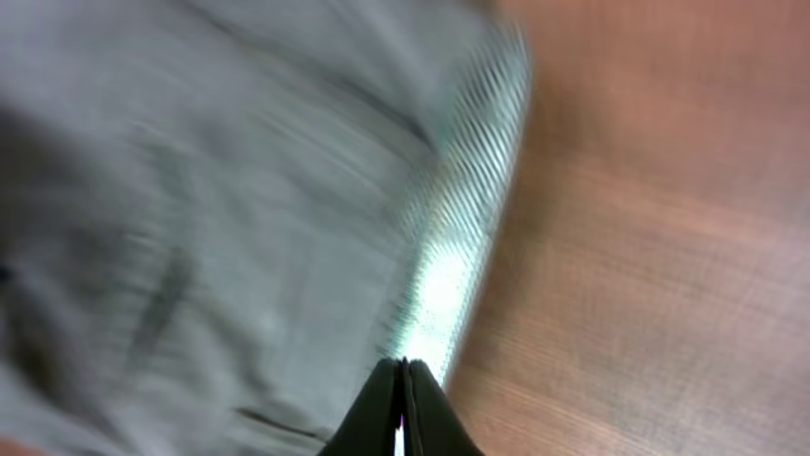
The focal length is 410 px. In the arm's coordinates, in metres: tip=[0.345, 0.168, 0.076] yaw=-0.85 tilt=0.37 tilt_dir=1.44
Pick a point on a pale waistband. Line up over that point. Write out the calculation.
Pale waistband: at (456, 255)
Going straight down, the gripper lands at: (451, 278)
Error right in the image ≈ 0.002 m
Error up in the image ≈ 0.010 m
Image right, in the arm's axes = (cos(yaw), sin(yaw)) = (cos(-0.85), sin(-0.85)) = (0.660, -0.751)
Image up, in the arm's axes = (-sin(yaw), cos(yaw)) = (0.751, 0.660)
Move = error right · image right + error up · image up = 0.002 · (0.660, -0.751) + 0.010 · (0.751, 0.660) = (0.009, 0.005) m
New position = tip + move = (0.345, 0.168) + (0.009, 0.005) = (0.354, 0.173) m
Length of the move = √(0.009² + 0.005²) = 0.010 m
Lined up to begin with (within 0.02 m)? 0.010 < 0.02, so yes
